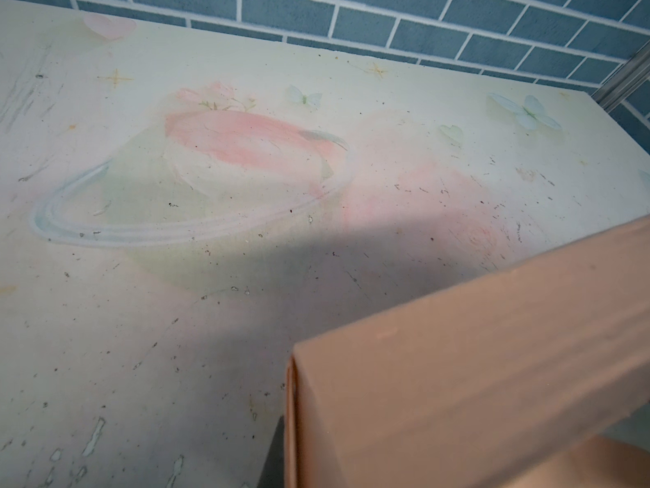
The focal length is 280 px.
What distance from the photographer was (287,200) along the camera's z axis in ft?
0.795

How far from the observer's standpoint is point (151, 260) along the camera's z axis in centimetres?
18.0

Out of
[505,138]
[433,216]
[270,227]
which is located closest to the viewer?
[270,227]

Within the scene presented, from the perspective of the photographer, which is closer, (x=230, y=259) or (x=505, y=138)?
(x=230, y=259)

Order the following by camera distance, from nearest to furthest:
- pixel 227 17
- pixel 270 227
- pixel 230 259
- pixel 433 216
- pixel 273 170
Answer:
pixel 230 259
pixel 270 227
pixel 273 170
pixel 433 216
pixel 227 17

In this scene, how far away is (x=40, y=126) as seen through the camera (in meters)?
0.208

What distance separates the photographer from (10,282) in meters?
0.148

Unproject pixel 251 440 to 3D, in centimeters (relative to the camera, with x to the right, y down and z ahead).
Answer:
(-4.2, 10.3, 14.6)

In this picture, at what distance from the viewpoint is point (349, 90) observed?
36.4cm

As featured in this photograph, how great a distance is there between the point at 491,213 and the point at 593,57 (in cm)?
49.9

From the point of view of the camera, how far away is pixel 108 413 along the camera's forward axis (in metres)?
0.132

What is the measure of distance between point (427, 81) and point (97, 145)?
0.429m

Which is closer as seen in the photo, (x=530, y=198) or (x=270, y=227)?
(x=270, y=227)

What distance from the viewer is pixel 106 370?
141mm

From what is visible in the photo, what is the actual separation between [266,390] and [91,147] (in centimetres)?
22.5

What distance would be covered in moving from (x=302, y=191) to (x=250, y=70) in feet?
0.579

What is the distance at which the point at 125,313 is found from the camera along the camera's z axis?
15.8cm

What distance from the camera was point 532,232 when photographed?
1.056ft

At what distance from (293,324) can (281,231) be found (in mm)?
73

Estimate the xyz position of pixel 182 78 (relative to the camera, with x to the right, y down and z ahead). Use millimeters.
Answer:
(-150, -161, 286)

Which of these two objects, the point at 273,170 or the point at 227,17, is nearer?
the point at 273,170

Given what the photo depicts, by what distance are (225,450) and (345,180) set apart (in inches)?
8.84

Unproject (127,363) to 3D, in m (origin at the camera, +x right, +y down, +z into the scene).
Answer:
(-0.114, 0.065, 0.146)
